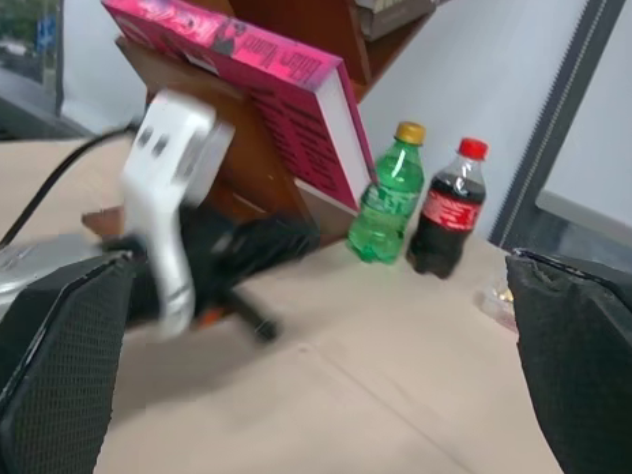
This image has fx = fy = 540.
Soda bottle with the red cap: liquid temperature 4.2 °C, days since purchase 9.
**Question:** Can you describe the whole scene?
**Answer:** A pink book leans against a brown shelf on a pale tabletop, with a blurry black and white robot arm or gripper in front of it. Two plastic soda bottles stand beside the book, and there are light panels behind them. The dark jaws of the camera's own gripper show at the left and right edges.

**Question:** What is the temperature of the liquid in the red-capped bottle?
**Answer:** The liquid in the red-capped bottle is at 4.2 °C.

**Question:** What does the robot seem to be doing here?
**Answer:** A robot arm seems to be handling a pink book at a small brown shelf or rack on the table.

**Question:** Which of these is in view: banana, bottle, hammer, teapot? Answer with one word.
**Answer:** Bottle

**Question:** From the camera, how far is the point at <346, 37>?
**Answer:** 495 mm or so.

